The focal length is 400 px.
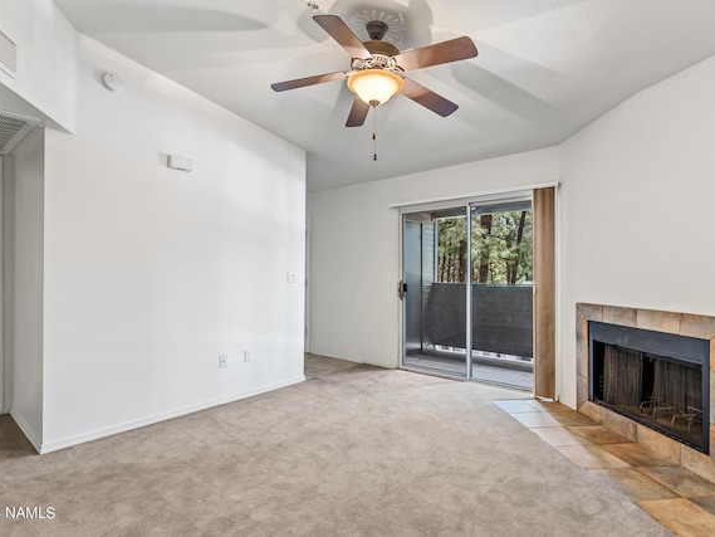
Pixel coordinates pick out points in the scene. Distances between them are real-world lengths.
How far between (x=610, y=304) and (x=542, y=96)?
176 cm

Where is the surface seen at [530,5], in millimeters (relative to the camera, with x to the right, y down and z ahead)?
(898, -1361, 2065)

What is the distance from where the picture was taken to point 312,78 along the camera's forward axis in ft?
7.70

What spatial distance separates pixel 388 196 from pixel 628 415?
3.56 m

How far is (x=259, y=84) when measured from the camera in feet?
10.3

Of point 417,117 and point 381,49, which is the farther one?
point 417,117

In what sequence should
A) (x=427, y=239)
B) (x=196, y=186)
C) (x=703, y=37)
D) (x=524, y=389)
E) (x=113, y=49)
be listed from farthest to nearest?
(x=427, y=239) → (x=524, y=389) → (x=196, y=186) → (x=113, y=49) → (x=703, y=37)

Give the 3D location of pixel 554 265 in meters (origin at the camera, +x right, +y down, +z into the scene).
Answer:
(1.99, -0.03, 4.02)

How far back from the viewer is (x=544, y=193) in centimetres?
408

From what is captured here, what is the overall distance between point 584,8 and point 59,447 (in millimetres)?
4076

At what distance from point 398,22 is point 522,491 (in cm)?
274

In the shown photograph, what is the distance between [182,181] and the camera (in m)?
3.37

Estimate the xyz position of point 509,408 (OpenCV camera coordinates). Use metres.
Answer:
(1.41, 1.30, 3.70)

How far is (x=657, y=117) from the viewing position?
9.15 ft

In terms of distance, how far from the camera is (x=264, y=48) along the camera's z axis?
103 inches

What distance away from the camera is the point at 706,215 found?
2.44 m

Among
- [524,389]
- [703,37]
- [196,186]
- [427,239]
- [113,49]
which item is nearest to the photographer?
[703,37]

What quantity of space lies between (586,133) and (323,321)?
4179 millimetres

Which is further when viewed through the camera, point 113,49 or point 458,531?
point 113,49

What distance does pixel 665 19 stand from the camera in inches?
82.8

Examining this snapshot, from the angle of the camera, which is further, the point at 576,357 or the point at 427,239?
the point at 427,239

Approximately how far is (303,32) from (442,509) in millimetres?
2815

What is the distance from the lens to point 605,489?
226 centimetres
